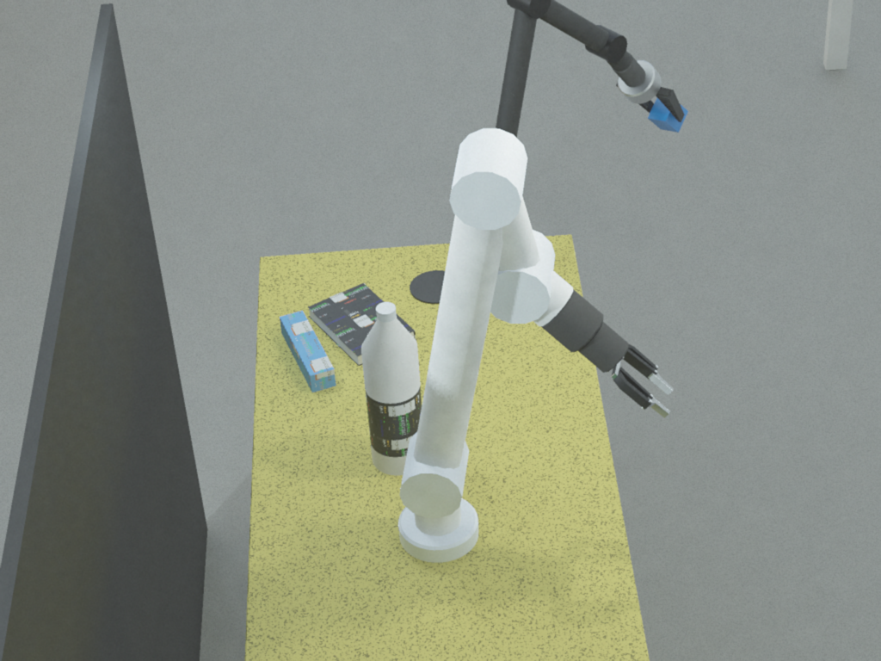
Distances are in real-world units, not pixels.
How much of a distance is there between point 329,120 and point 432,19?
1.992ft

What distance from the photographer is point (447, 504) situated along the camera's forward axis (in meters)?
2.83

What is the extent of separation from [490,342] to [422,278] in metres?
0.23

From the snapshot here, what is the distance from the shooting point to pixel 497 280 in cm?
261.3

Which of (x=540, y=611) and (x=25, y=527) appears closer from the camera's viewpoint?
(x=25, y=527)

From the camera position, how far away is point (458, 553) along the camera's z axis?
2.89 m

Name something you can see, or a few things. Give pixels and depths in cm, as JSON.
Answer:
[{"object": "coaster", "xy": [428, 287], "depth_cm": 343.5}, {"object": "cube", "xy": [665, 117], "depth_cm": 356.7}]

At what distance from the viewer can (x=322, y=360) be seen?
3.23 metres

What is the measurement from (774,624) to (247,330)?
4.914ft

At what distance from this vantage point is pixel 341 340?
3.30 m

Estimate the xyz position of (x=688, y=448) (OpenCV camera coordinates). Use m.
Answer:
(0.542, 0.258, 4.112)

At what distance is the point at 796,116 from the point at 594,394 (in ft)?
7.11

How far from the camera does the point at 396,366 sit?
2.91 m

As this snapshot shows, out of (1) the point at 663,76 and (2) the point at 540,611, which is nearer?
(2) the point at 540,611

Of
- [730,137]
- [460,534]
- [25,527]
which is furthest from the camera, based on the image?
[730,137]

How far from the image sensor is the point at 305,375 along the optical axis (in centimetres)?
324.0

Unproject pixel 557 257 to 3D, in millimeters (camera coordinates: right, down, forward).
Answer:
(216, -135, 3491)

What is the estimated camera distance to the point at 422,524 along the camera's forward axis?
289.0cm
